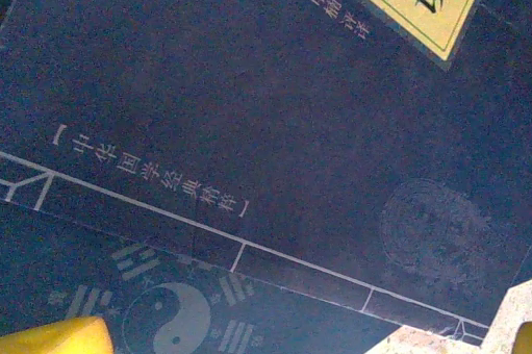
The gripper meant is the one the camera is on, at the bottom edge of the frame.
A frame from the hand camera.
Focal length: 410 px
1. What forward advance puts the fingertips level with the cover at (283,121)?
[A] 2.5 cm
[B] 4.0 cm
B
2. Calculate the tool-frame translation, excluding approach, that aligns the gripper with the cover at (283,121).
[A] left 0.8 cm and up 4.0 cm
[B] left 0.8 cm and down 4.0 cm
A
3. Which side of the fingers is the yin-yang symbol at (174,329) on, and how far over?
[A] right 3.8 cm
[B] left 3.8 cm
B
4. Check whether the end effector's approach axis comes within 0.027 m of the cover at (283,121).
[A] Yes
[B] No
B
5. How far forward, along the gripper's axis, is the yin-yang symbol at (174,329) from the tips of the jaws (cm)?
1.6 cm.
